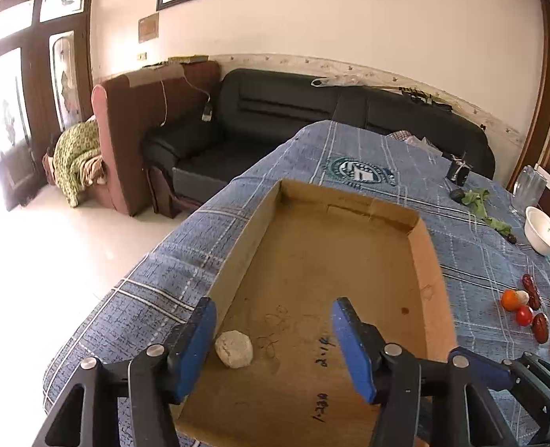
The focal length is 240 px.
the depth at the cardboard tray located at (x=439, y=285)?
A: 14.6 inches
B: 4.3 inches
C: 26.8 inches
D: 7.9 inches
D
How far off is the blue plaid cloth located at (x=181, y=272) from the cardboard tray located at (x=439, y=285)?
A: 19.2 inches
B: 10.3 inches
B
Note to self: check how much farther the spot at pixel (x=235, y=158) is from the camera than the spot at pixel (x=455, y=213).
A: 75.1 inches
B: 35.6 inches
B
What's the camera's distance to the blue plaid cloth located at (x=181, y=272)?
A: 8.8 inches
B: 19.0 inches
C: 4.1 inches
A
Is it the spot at pixel (x=352, y=102) or the spot at pixel (x=379, y=326) that's farther from the camera?
A: the spot at pixel (x=352, y=102)
B: the spot at pixel (x=379, y=326)
A
For this image, determine the depth of the spot at pixel (x=190, y=49).
A: 18.5 inches
B: 62.1 inches
C: 33.9 inches
B
From the spot at pixel (x=235, y=158), how far is the spot at pixel (x=353, y=181)?
A: 75.4 inches
B: 27.5 inches
C: 38.5 inches
D: 53.8 inches
C
